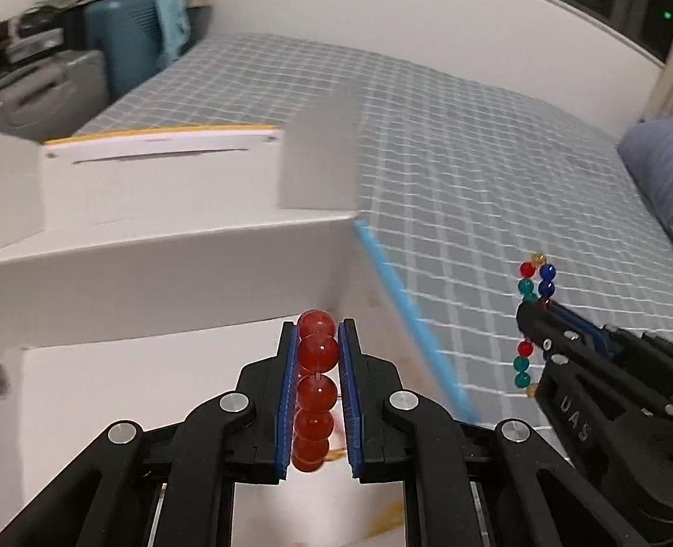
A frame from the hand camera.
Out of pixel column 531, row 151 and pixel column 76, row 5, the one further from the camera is pixel column 531, row 151.
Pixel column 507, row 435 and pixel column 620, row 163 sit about 1.30 m from each other.
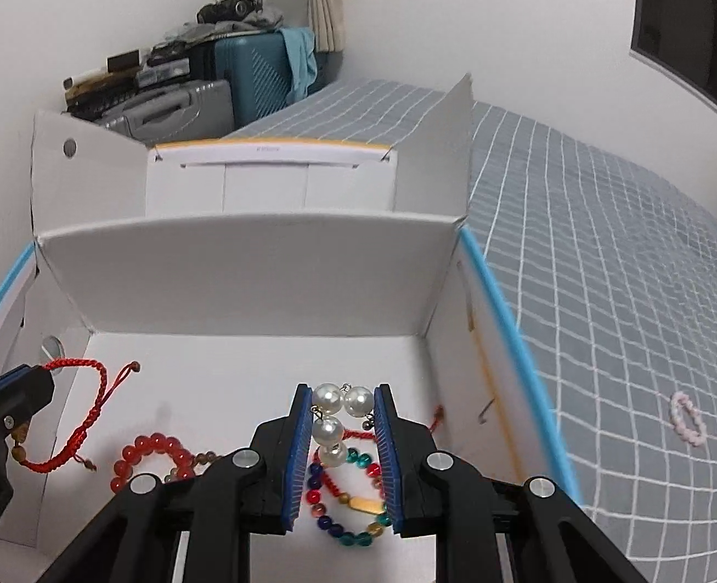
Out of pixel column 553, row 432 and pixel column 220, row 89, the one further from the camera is pixel column 220, row 89.
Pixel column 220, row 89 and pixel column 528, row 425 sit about 0.90 m from each other.
